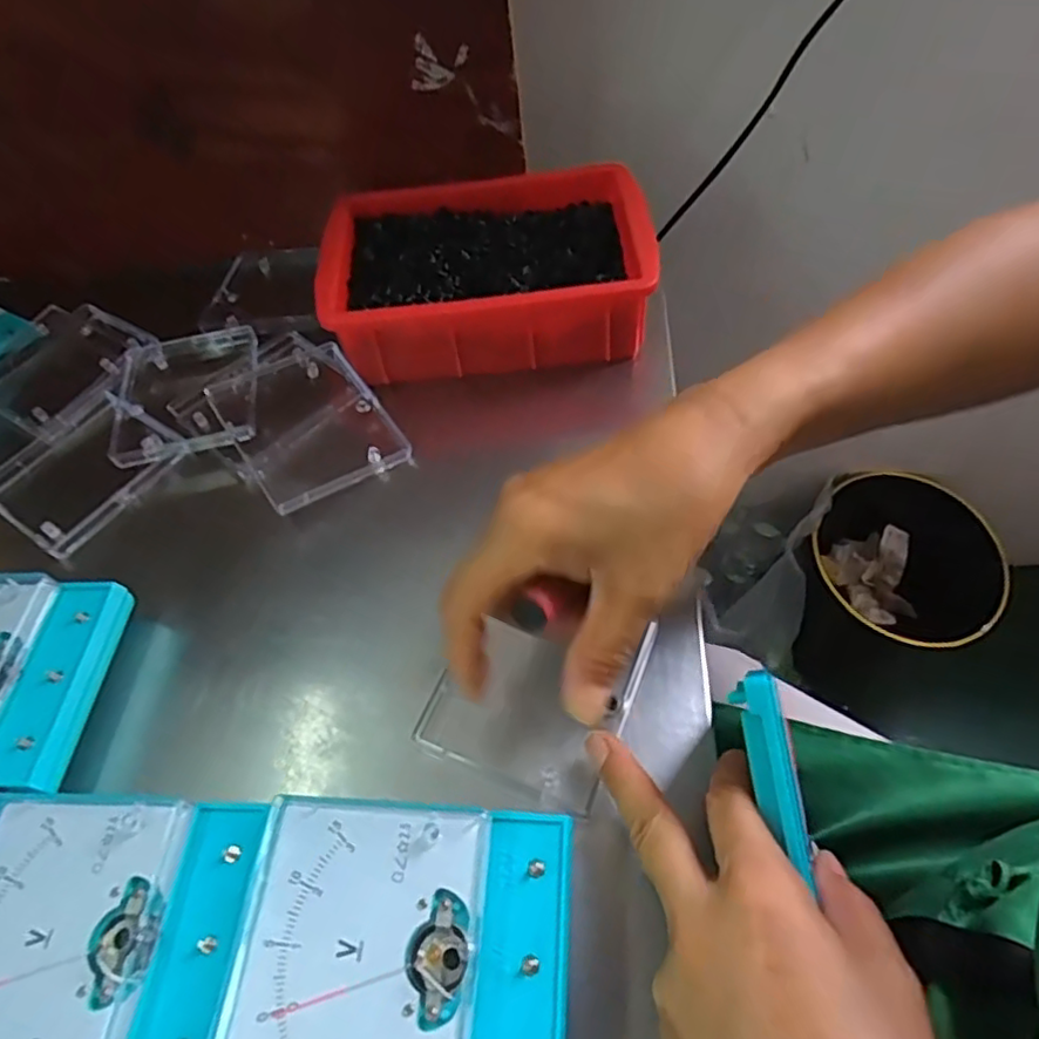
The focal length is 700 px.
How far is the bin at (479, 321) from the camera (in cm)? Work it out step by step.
Edges: (314, 293), (660, 257)
Real span ≈ 22.8 cm
Span in the image = √((660 − 314)² + (293 − 257)²) = 348 px
Depth = focal length × real span / span in the image = 700 × 22.8 / 348 = 45.9 cm
